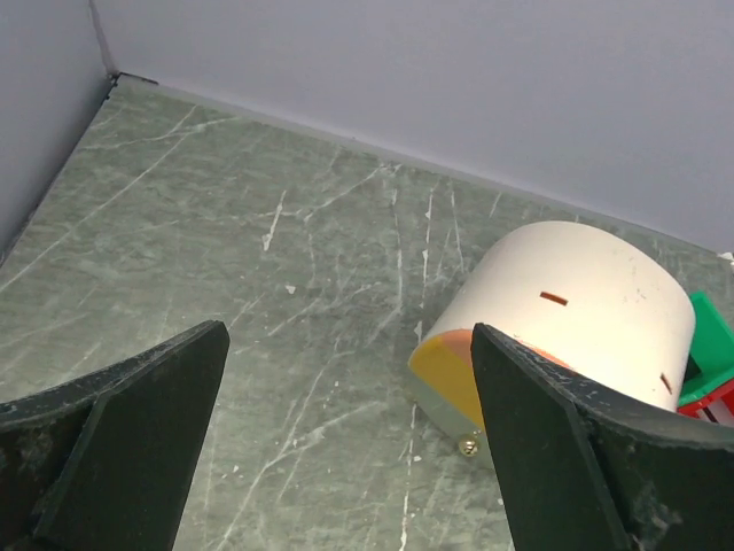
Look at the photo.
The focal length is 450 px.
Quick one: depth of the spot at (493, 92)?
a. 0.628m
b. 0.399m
a
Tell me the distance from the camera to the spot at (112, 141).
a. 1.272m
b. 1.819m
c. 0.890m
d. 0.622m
d
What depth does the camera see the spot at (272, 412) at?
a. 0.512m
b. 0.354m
a
